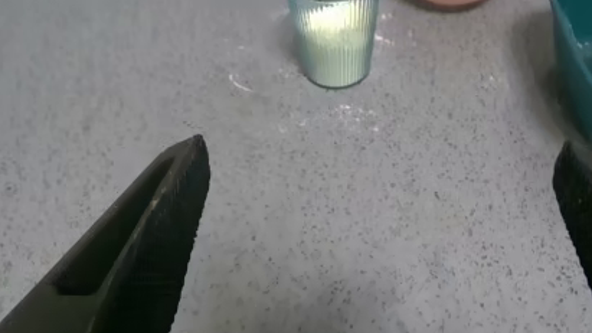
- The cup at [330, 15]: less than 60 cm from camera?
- yes
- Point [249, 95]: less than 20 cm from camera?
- no
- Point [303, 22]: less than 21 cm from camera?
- no
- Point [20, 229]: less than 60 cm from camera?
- yes
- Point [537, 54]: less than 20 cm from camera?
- no
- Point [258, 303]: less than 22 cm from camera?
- no
